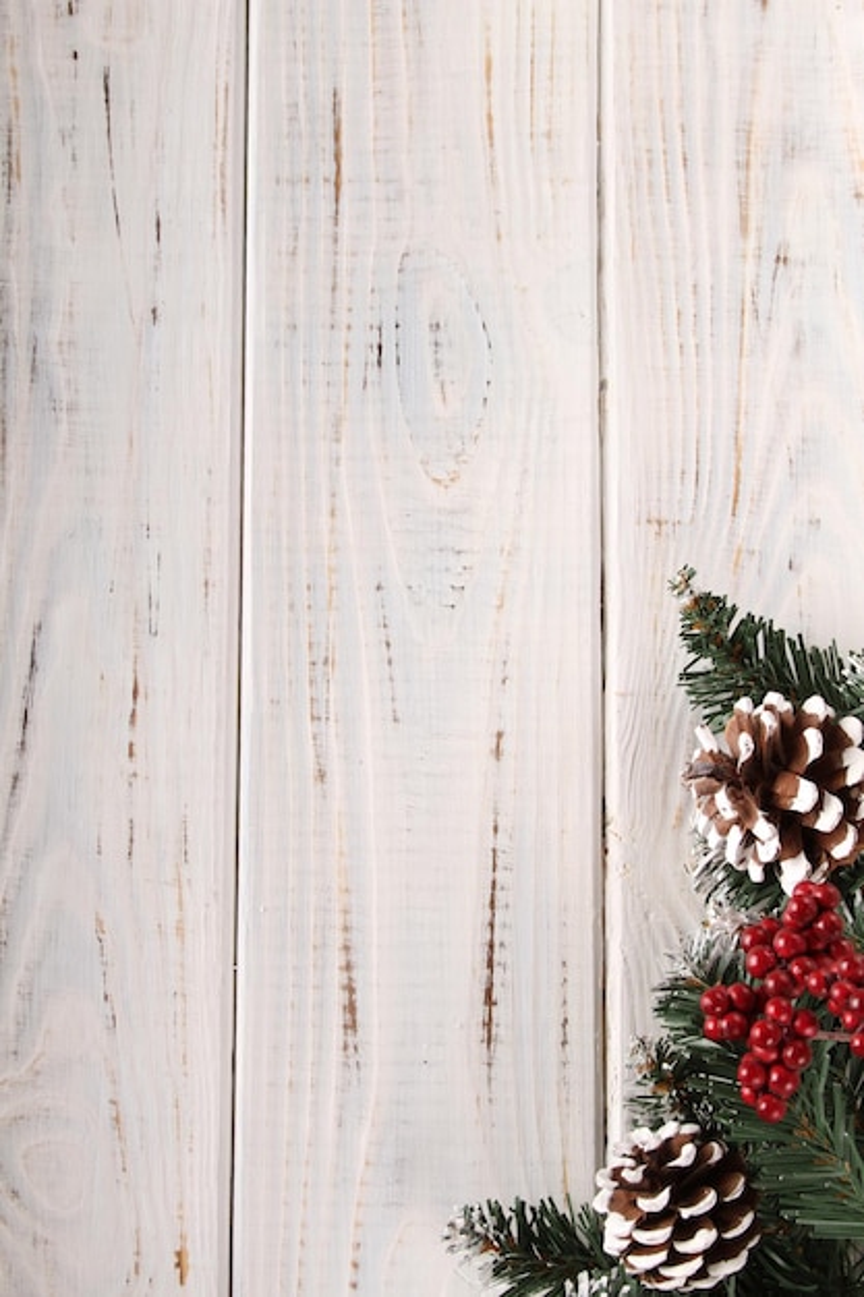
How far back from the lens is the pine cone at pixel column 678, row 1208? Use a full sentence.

The z-distance from the camera to the pine cone at pixel column 678, row 1208 is 58.2 cm.

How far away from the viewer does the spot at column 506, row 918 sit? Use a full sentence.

The depth at the spot at column 506, row 918 is 68.3 cm.

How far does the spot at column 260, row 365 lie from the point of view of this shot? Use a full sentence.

Seen from the camera, the spot at column 260, row 365 lies at a depth of 69.7 cm.

